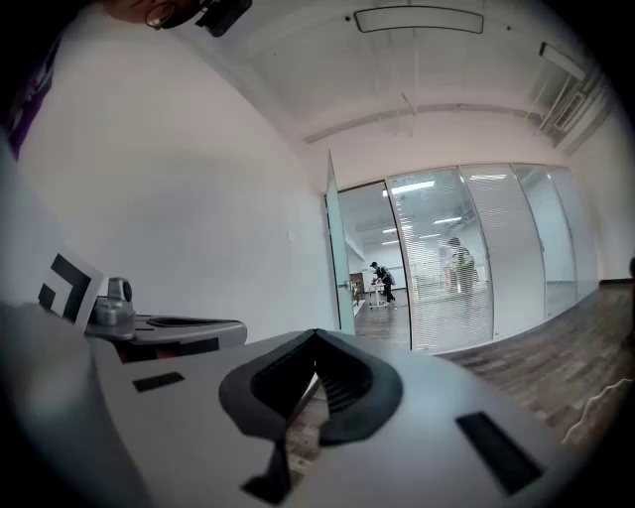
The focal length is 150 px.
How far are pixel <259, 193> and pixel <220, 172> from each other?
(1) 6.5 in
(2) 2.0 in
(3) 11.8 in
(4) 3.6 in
3
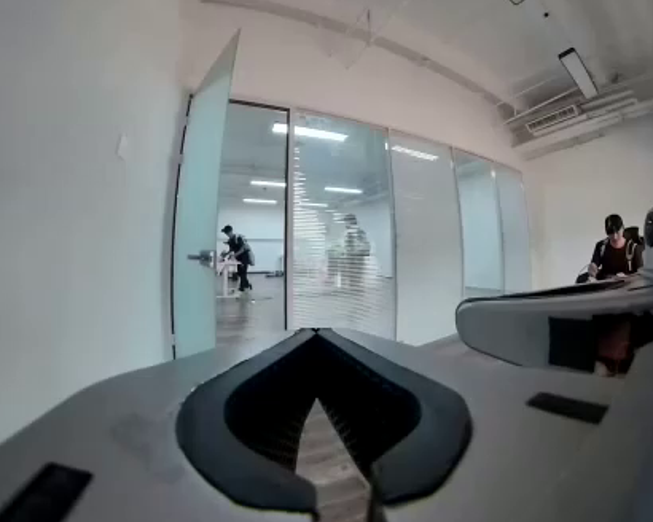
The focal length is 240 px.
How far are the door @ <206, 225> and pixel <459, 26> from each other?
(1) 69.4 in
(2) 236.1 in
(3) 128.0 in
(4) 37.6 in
3
